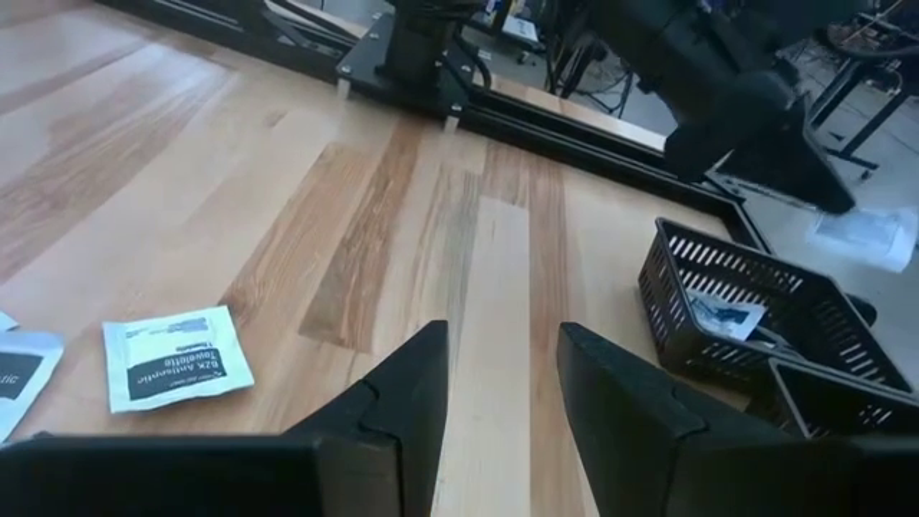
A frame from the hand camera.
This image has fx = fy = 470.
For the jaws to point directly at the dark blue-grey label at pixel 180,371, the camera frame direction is down.
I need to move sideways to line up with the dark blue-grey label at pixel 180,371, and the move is 0.135 m to the left.
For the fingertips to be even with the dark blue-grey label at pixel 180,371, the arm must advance 0.079 m.
